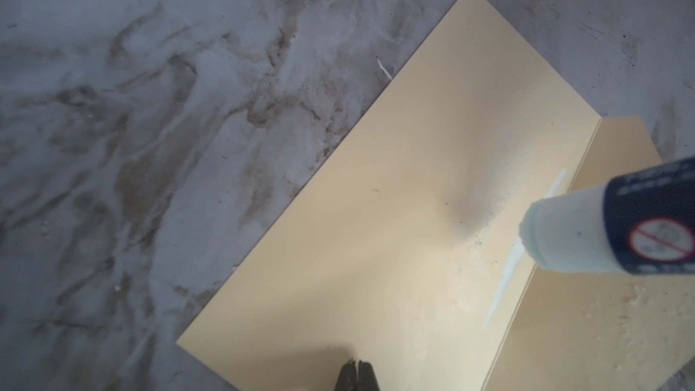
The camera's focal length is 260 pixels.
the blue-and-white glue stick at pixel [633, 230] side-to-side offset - 0.064 m to the right.
